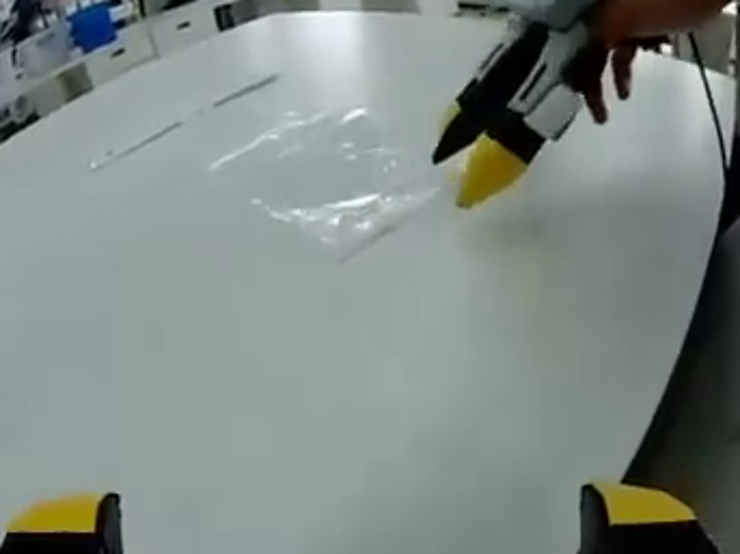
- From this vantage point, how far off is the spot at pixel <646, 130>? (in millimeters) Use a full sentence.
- Along the camera's viewing axis, the spot at pixel <646, 130> is 380 mm out.
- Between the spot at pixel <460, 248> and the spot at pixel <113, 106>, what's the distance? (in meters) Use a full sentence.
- The 3D distance between the spot at pixel <460, 248> and the spot at pixel <113, 106> comes to 0.732 m.
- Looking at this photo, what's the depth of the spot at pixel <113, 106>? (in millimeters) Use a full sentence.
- The spot at pixel <113, 106> has a depth from the camera of 698 mm.
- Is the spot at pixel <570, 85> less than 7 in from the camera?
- Nope.
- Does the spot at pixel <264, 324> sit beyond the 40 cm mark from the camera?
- Nope.
